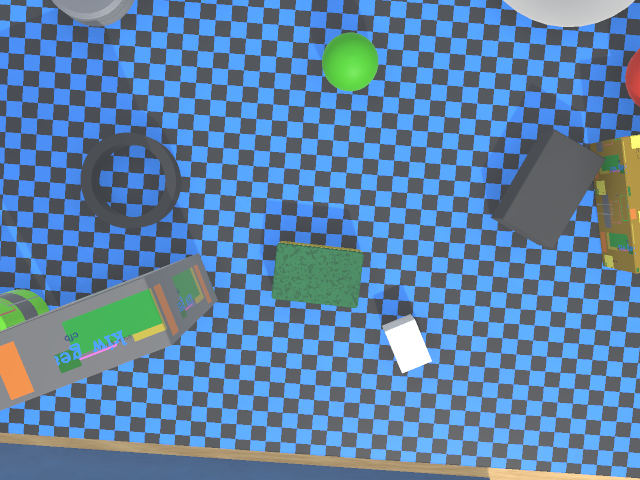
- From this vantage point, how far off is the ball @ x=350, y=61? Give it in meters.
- 0.592m
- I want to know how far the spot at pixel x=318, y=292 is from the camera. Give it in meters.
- 0.624m
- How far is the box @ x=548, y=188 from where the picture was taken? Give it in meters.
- 0.612m
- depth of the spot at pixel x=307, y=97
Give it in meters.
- 0.650m
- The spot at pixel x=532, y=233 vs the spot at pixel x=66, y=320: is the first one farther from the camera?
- Yes
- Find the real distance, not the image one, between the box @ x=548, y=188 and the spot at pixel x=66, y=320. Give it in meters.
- 0.456m
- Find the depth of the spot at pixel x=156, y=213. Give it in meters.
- 0.634m
